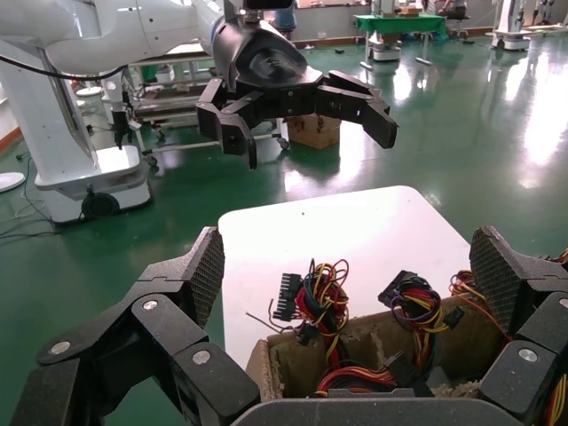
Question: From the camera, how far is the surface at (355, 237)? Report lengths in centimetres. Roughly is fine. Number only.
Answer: 86

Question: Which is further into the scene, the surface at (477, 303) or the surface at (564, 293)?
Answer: surface at (477, 303)

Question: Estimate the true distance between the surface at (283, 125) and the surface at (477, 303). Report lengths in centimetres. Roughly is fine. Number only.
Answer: 257

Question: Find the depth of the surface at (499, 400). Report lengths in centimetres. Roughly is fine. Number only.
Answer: 6

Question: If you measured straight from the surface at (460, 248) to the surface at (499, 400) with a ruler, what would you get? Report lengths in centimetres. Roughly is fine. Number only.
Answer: 80

